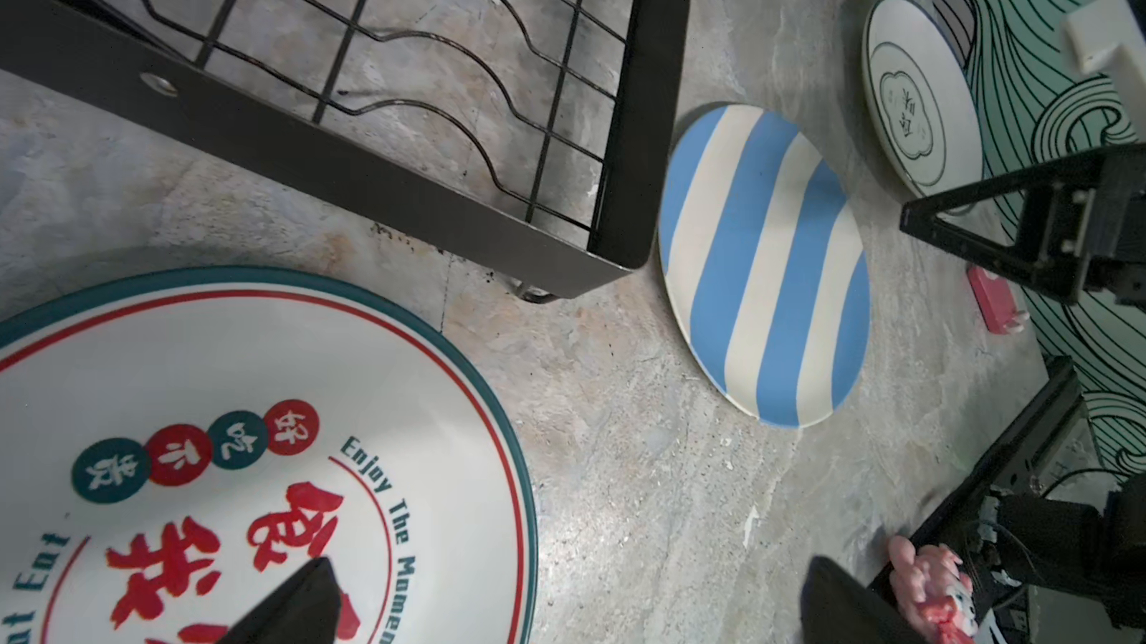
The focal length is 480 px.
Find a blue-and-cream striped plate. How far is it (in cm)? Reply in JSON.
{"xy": [762, 258], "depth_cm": 32.6}
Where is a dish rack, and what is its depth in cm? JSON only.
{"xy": [203, 85], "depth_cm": 12.2}
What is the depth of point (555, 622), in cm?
21.8
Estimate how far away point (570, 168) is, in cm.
26.0
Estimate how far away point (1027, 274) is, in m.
0.229
